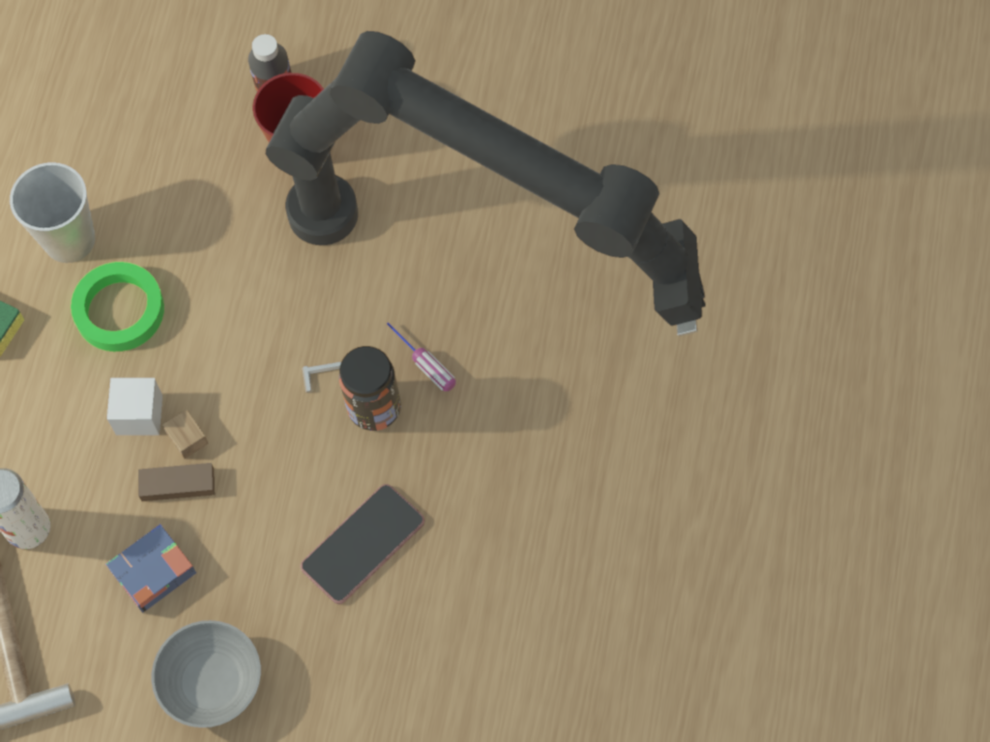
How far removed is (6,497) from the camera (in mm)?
2316

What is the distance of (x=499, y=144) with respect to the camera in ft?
7.091

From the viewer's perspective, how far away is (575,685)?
92.34 inches

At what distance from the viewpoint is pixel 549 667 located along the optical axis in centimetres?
235.5

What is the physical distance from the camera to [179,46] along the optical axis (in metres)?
2.693

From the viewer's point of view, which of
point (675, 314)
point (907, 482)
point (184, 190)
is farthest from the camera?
point (184, 190)

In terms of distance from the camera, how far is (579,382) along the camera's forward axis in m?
2.489

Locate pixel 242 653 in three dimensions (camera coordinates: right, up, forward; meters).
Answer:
(-0.283, -0.317, 2.360)

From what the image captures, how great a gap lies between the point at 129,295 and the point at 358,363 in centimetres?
34.8

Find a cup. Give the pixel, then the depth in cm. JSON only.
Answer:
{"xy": [53, 207], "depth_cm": 257.1}

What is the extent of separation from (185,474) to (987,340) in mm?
956

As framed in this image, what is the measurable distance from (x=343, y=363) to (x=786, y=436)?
1.712 ft

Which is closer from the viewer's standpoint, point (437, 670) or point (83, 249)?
point (437, 670)

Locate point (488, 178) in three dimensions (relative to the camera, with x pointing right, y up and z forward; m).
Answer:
(-0.008, 0.238, 2.601)

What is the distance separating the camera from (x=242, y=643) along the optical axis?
2356 mm

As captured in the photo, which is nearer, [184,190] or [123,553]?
[123,553]

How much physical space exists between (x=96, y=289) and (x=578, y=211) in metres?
0.694

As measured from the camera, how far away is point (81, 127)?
2652 mm
